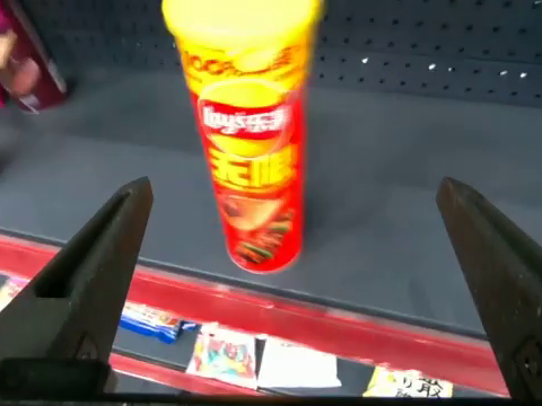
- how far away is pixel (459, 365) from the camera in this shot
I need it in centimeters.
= 25
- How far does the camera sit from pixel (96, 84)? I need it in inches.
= 20
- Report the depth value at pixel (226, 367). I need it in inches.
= 24
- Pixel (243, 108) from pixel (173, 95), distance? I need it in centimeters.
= 34
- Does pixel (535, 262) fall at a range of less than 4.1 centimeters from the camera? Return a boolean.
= False
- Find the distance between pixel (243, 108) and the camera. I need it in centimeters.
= 17
